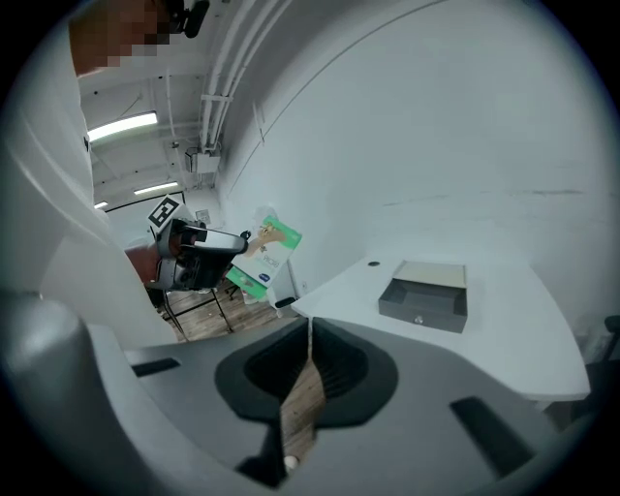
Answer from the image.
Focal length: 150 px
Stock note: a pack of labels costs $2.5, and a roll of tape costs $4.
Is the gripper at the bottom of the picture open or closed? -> Partly open
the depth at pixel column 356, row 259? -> 99.1 cm
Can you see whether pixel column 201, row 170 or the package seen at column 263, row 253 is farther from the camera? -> pixel column 201, row 170
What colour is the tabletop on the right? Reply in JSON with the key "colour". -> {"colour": "white"}
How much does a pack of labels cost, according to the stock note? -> A pack of labels costs $2.5.
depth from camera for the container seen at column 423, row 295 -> 39.0 cm
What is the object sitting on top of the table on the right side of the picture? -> An open box
